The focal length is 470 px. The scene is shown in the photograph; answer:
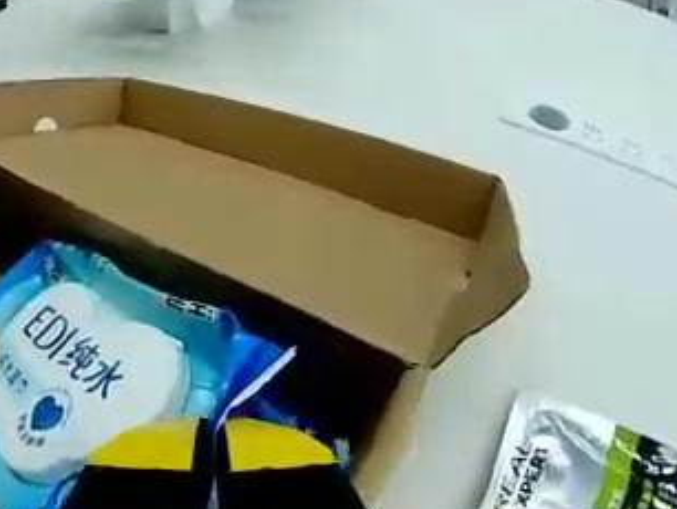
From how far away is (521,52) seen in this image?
0.483 meters

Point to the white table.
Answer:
(651,246)

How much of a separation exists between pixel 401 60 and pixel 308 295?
1.240 feet

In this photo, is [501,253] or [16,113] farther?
[16,113]

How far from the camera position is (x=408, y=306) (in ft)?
0.547

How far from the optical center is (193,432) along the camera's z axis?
98 mm

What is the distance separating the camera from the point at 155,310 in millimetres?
156

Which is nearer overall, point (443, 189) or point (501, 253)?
point (501, 253)

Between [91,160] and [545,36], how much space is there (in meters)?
0.555

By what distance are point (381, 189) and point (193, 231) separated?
13.4 cm

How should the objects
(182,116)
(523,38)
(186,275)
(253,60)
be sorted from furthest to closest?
(523,38)
(253,60)
(182,116)
(186,275)

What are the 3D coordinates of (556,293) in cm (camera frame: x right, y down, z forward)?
(13.4, 2.5, 26.2)

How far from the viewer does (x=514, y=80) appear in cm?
43.2

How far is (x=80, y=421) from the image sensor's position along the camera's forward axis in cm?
12.9

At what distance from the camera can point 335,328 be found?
0.142 meters

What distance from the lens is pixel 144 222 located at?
0.175 m

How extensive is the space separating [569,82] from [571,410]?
36.3 cm

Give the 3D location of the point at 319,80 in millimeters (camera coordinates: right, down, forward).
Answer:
(-13, -165, 427)
